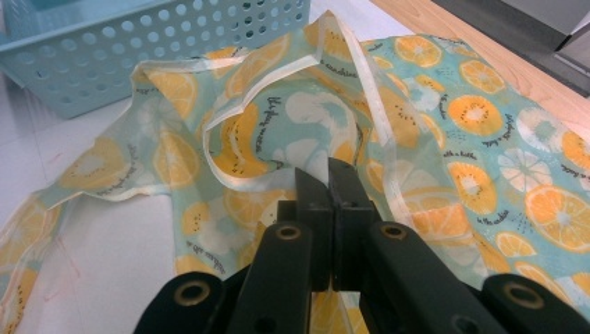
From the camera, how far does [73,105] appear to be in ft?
0.88

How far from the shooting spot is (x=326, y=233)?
0.265ft

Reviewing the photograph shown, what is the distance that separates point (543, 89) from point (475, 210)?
0.690 feet

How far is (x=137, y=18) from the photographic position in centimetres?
23.8

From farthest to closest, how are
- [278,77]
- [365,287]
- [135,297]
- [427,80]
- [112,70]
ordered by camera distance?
[427,80] → [112,70] → [135,297] → [278,77] → [365,287]

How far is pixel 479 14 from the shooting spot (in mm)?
1450

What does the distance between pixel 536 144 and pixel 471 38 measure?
18.4 centimetres

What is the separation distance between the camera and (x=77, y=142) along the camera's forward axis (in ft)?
0.87

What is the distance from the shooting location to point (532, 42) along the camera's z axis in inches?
53.03

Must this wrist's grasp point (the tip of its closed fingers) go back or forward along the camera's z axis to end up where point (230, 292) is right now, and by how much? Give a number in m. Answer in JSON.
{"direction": "back", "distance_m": 0.050}

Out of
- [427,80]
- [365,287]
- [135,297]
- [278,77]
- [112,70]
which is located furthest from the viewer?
[427,80]

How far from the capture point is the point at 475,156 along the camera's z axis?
250 mm

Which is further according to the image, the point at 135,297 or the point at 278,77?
the point at 135,297

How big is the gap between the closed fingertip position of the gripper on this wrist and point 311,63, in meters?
0.07

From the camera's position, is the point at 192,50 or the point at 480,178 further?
the point at 192,50

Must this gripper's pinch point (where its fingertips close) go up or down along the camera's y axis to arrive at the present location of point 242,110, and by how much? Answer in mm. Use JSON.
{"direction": "up", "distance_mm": 34}

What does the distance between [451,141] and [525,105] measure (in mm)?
87

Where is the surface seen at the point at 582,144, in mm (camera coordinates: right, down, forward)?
(245, -19, 256)

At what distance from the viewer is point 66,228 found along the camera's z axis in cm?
22.3

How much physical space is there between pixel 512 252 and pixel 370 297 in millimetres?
194

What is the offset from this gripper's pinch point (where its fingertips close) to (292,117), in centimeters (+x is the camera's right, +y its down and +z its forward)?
(-1.0, -2.8, 1.9)

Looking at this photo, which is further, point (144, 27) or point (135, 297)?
point (144, 27)

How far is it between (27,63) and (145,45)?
83mm

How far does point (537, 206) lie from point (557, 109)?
0.16 meters

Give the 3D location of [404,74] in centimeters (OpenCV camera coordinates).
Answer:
(10.9, -9.2, 30.1)

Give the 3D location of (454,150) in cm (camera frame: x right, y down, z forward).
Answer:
(13.4, -1.3, 25.4)

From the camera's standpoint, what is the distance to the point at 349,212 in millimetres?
78
